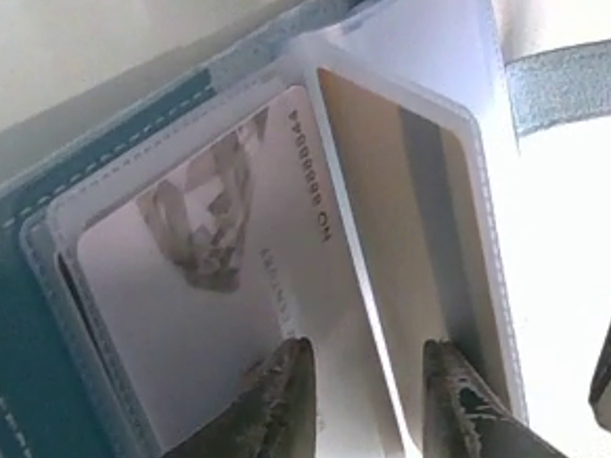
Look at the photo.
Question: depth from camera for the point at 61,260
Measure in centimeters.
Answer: I'd say 11.6 cm.

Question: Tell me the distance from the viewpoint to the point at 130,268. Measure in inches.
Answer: Roughly 4.9 in from the viewpoint.

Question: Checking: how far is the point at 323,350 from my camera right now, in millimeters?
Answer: The camera is 161 mm from the point at 323,350.

